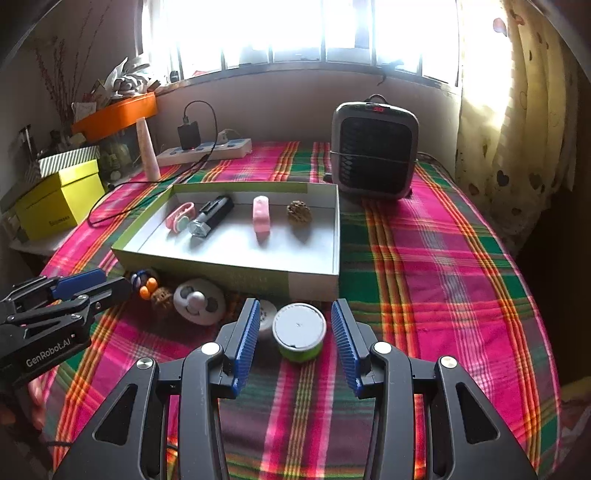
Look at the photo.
How wide is the grey lid, so I know how far to open the claw? Answer: approx. 34 mm
Which is the closer of the two, the grey boxy heater or the grey lid? Answer: the grey lid
